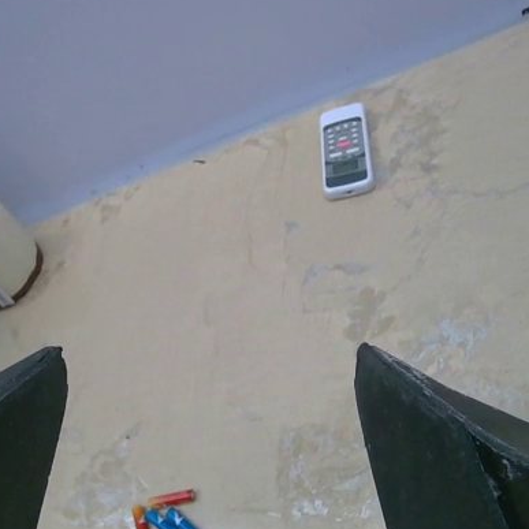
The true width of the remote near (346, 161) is 1.9 in.
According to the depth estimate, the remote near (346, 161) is 23.2 in from the camera.
